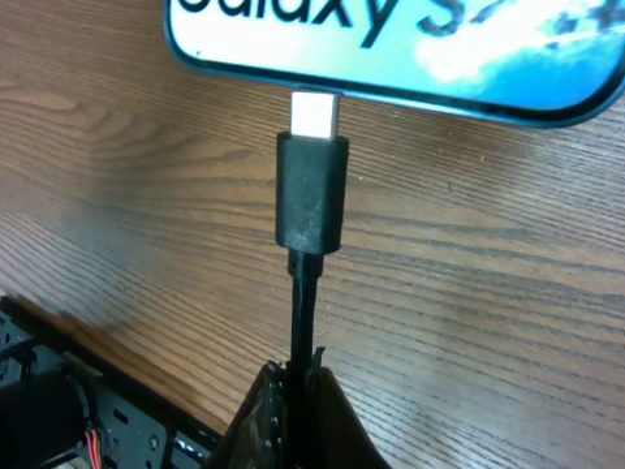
**Question:** depth check: the point at 453,265 vs the point at 176,211, which is farther
**Answer:** The point at 176,211

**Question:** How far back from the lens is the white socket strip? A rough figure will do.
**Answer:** White socket strip not found

**Question:** Can the camera see the connector right now? Reply YES or NO.
**Answer:** YES

